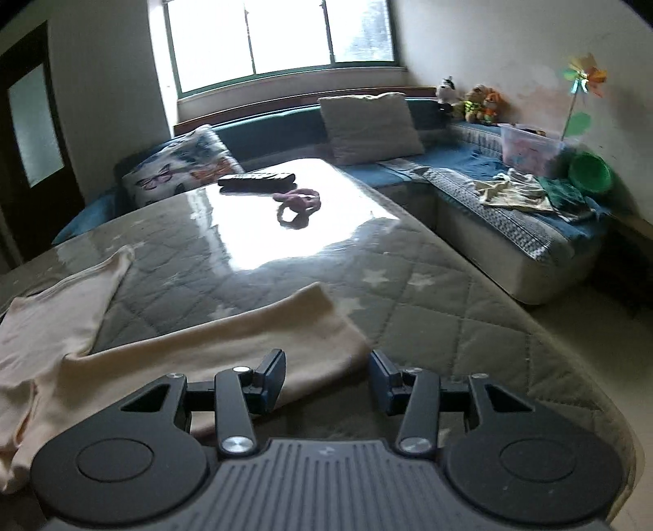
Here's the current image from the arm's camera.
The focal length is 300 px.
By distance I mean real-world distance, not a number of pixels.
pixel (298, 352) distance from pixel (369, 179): 1.41 metres.
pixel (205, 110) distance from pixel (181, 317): 2.46 metres.
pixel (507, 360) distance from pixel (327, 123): 1.85 metres.
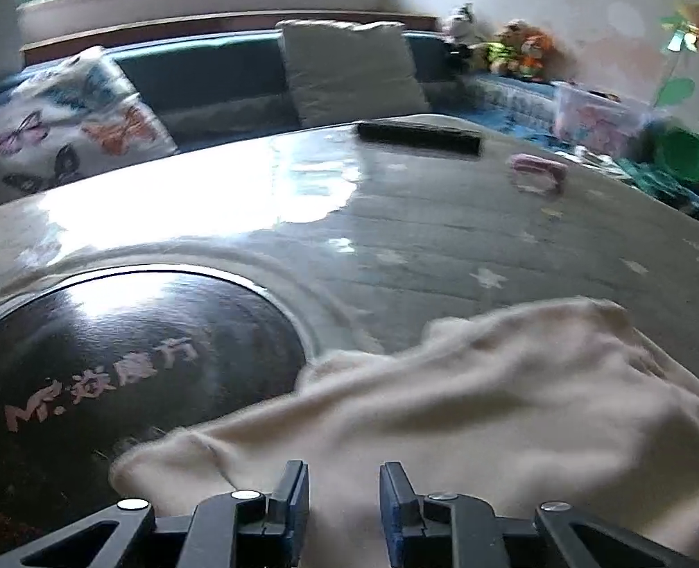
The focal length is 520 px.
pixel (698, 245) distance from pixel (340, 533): 0.49 metres.
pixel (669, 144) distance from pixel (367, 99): 1.19 metres.
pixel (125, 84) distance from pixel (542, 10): 1.79 metres.
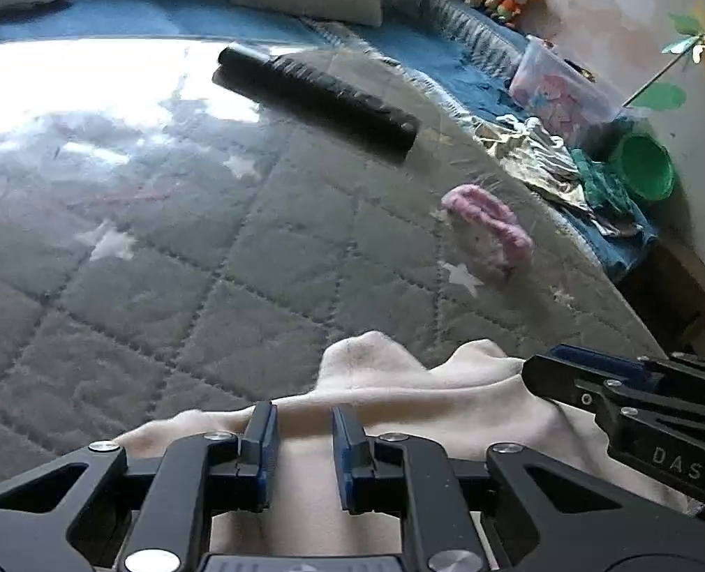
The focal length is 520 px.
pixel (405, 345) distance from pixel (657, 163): 1.66 metres.
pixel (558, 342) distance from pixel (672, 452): 0.16 metres.
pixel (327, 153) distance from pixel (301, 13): 1.49 metres.
